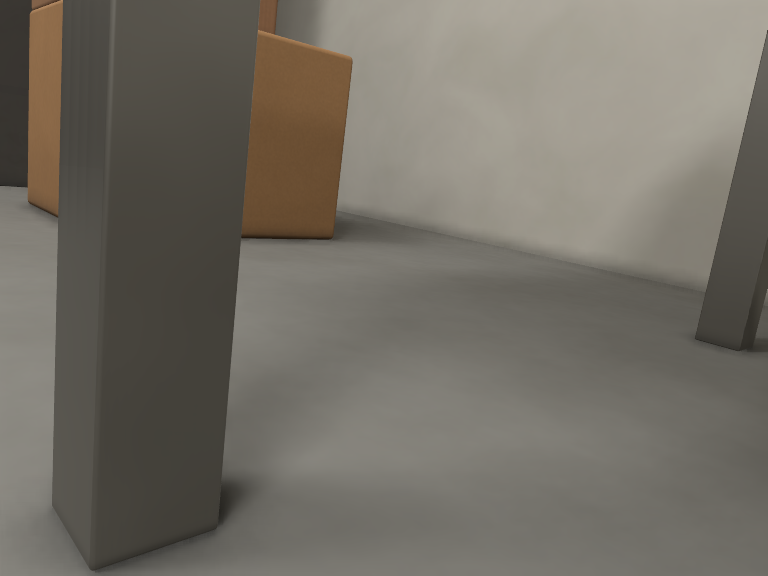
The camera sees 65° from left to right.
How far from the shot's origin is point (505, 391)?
55.3 centimetres

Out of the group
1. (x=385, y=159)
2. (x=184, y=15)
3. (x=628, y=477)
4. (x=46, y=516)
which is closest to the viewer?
(x=184, y=15)

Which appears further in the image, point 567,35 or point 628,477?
point 567,35

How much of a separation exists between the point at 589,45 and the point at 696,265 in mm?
628

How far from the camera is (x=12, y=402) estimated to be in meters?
0.406

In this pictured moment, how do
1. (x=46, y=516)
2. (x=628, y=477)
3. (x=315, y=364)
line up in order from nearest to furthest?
1. (x=46, y=516)
2. (x=628, y=477)
3. (x=315, y=364)

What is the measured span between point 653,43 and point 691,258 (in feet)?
1.713

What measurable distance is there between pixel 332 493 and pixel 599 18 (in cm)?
155.2

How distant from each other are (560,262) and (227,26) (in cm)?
145.1

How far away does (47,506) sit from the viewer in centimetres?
30.1

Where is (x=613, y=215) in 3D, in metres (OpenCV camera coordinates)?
(0.582, -0.184, 1.536)

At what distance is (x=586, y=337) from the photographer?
0.801 meters

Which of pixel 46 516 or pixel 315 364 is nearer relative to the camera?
pixel 46 516

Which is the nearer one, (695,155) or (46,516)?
(46,516)

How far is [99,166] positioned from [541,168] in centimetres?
157.7

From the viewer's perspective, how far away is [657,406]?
565 millimetres

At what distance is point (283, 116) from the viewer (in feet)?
4.184

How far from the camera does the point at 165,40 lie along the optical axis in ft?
0.753

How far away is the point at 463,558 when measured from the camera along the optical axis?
302mm

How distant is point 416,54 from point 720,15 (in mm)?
940

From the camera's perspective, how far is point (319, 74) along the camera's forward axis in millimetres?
1311

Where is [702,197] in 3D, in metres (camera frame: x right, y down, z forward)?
(0.726, -0.206, 1.380)

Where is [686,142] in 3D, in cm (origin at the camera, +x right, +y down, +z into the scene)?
(70.0, -33.7, 140.0)
